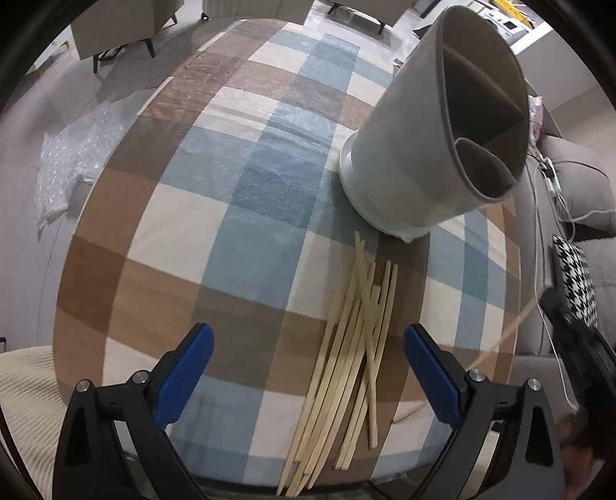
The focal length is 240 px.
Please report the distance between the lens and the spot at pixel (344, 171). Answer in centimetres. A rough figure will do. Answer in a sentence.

It's 18 cm away.

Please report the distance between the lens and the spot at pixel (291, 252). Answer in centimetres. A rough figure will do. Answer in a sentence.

It's 17 cm away.

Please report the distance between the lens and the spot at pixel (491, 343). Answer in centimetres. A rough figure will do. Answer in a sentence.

It's 24 cm away.

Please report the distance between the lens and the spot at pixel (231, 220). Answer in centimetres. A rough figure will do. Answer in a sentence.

It's 16 cm away.

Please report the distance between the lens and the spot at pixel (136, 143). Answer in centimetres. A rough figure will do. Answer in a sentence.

It's 15 cm away.

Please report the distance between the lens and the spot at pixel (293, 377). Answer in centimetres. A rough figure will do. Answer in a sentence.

It's 16 cm away.

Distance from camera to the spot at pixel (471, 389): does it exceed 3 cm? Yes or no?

yes

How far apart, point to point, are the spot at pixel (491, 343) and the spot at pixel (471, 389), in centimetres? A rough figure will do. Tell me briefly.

Around 27 cm, point to point.

